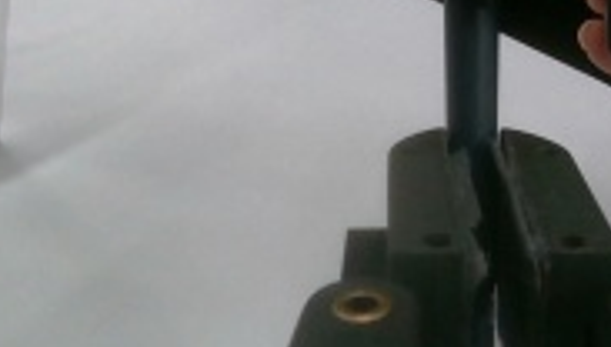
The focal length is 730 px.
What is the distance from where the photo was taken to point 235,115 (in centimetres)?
32.3

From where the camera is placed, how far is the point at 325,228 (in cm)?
27.8

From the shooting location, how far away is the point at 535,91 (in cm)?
42.8

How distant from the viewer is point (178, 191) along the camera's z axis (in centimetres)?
27.3

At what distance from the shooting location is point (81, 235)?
0.804 ft

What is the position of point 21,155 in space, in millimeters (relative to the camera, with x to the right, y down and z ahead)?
(-97, -7, 267)

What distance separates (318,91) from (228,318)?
155 millimetres

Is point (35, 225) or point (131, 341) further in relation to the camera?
point (35, 225)

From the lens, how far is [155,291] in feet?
0.766

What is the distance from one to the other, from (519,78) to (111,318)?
30.4 centimetres

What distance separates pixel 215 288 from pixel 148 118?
3.66 inches

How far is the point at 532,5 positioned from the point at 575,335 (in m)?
0.689

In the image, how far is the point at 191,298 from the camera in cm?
23.6

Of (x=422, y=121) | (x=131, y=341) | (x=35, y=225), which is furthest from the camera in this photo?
(x=422, y=121)

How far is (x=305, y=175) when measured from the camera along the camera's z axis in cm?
30.2

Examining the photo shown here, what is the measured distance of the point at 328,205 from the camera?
0.290m

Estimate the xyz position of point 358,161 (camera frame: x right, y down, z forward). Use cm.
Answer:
(2.4, -0.5, 32.0)

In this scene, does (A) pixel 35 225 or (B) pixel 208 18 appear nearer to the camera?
(A) pixel 35 225

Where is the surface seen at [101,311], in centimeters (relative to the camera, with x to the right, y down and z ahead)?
(-5.8, 4.0, 22.3)

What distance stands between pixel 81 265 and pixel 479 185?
177 millimetres

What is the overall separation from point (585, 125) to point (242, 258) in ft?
0.824

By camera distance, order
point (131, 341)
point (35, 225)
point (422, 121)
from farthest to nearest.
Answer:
point (422, 121)
point (35, 225)
point (131, 341)
